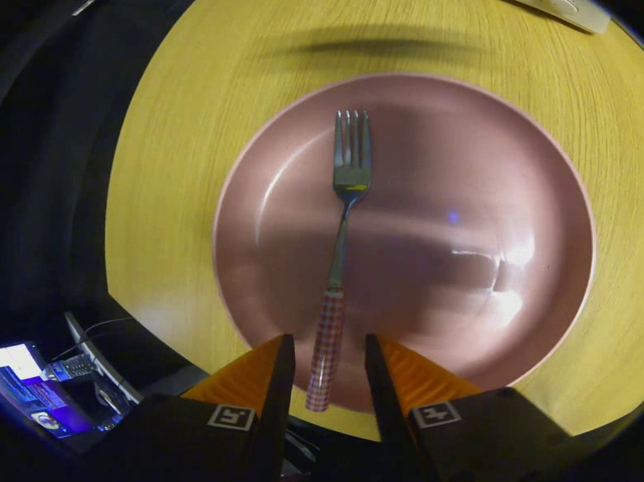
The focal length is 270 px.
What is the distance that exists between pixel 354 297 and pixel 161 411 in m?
0.129

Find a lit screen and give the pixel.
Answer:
(18, 380)

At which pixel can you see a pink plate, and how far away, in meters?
(455, 174), 0.131 meters

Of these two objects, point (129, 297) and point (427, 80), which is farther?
point (129, 297)

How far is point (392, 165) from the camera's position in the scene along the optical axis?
145 mm

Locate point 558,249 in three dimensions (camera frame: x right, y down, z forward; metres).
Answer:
(0.125, 0.006, 0.103)

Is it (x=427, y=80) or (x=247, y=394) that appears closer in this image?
(x=247, y=394)

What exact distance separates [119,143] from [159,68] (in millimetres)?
135

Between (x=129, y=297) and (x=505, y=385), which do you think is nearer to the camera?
(x=505, y=385)

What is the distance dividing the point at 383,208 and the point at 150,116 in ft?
0.995

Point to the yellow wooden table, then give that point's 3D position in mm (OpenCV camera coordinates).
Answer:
[193, 174], at (-117, -68, 220)

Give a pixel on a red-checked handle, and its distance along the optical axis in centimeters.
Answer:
[326, 348], 14.2 centimeters

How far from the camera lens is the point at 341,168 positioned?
0.153 meters

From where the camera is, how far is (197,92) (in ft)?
0.698

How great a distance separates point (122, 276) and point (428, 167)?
0.392m

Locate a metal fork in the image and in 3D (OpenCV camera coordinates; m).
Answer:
(350, 167), at (0.016, -0.049, 0.151)

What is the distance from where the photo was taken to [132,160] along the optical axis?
266 millimetres

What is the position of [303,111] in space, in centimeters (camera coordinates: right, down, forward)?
(-1.1, -8.8, 14.5)

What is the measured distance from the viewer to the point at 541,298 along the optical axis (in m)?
0.111

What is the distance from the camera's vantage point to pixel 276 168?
167 millimetres

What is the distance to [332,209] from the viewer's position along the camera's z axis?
0.536 feet

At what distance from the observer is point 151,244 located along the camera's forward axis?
0.258 meters
